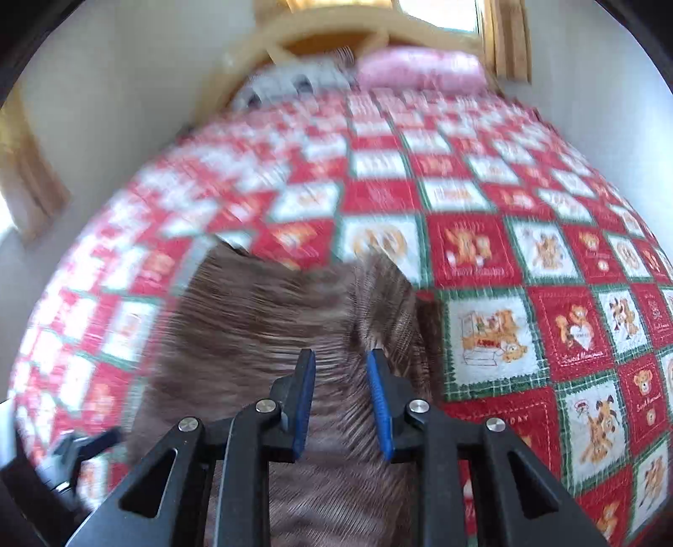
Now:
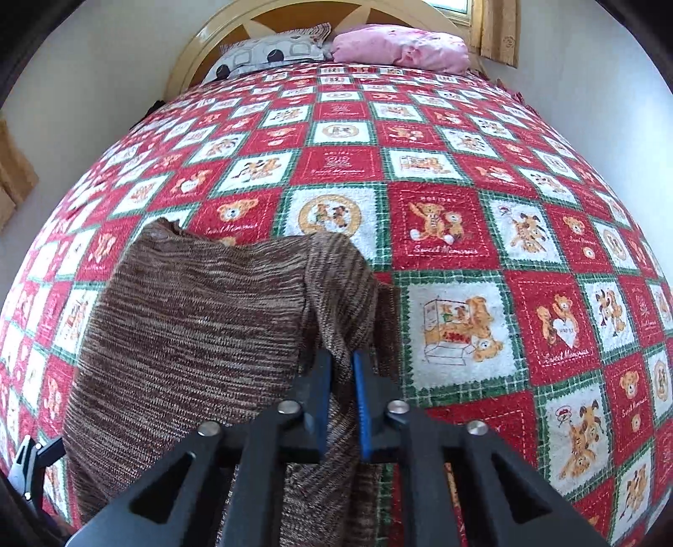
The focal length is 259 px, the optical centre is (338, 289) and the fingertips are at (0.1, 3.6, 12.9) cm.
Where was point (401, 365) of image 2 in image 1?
[444, 366]
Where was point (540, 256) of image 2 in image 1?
[558, 273]
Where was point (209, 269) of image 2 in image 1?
[274, 287]
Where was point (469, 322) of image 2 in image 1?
[498, 330]
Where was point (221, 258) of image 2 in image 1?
[285, 279]
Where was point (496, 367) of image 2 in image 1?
[522, 367]
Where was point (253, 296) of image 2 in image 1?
[313, 310]
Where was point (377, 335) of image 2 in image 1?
[424, 342]
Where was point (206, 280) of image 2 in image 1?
[271, 297]
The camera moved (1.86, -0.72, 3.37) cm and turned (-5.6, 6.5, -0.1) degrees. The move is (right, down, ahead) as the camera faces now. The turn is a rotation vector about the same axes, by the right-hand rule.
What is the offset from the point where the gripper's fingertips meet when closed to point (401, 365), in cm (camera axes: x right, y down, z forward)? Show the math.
In image 1: (444, 366)
Lens distortion: too large to triangulate
Depth ≈ 14.3 cm
Right of the camera ≈ 3.6 cm
Down from the camera ≈ 4.4 cm
From the fingertips = (right, down, depth) - fingertips = (3.6, 4.4, 14.3) - (0.1, 3.6, 12.9) = (3.5, 0.8, 1.4) cm
Between the fingers? maybe
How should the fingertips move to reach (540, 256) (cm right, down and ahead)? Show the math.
In image 1: (558, 273)
Lens distortion: too large to triangulate
Depth ≈ 18.1 cm
Right of the camera ≈ 18.3 cm
Down from the camera ≈ -3.0 cm
From the fingertips = (right, down, depth) - fingertips = (18.3, -3.0, 18.1) - (0.1, 3.6, 12.9) = (18.2, -6.6, 5.2) cm
Between the fingers? no
